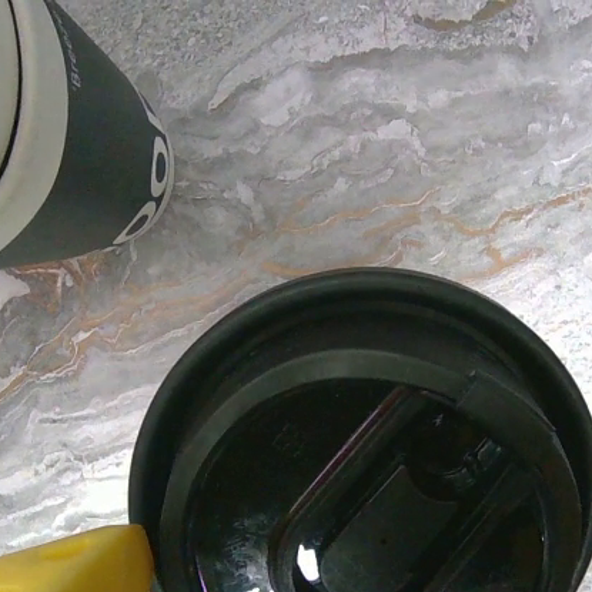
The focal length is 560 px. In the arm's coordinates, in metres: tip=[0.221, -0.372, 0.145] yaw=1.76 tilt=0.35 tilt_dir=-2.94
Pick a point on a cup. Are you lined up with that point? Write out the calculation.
Cup: pixel (39, 157)
Spot straight below the gripper: (375, 553)
Error right in the image ≈ -0.067 m
Error up in the image ≈ 0.071 m
Image right, in the arm's axes = (cos(yaw), sin(yaw)) = (cos(1.76), sin(1.76)) = (-0.188, 0.982)
Image up, in the arm's axes = (-sin(yaw), cos(yaw)) = (-0.982, -0.188)
Move = error right × image right + error up × image up = -0.067 × (-0.188, 0.982) + 0.071 × (-0.982, -0.188) = (-0.057, -0.079) m
New position = tip + move = (0.221, -0.372) + (-0.057, -0.079) = (0.164, -0.451) m
Length of the move = √((-0.057)² + (-0.079)²) = 0.097 m
Lined up (within 0.02 m)? 0.097 ≥ 0.02, so no
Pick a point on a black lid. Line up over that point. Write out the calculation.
Black lid: pixel (365, 481)
Spot straight below the gripper: (375, 553)
Error right in the image ≈ -0.002 m
Error up in the image ≈ 0.014 m
Image right, in the arm's axes = (cos(yaw), sin(yaw)) = (cos(1.76), sin(1.76)) = (-0.188, 0.982)
Image up, in the arm's axes = (-sin(yaw), cos(yaw)) = (-0.982, -0.188)
Move = error right × image right + error up × image up = -0.002 × (-0.188, 0.982) + 0.014 × (-0.982, -0.188) = (-0.013, -0.005) m
New position = tip + move = (0.221, -0.372) + (-0.013, -0.005) = (0.208, -0.377) m
Length of the move = √((-0.013)² + (-0.005)²) = 0.014 m
Lined up to begin with (within 0.02 m)? 0.014 < 0.02, so yes
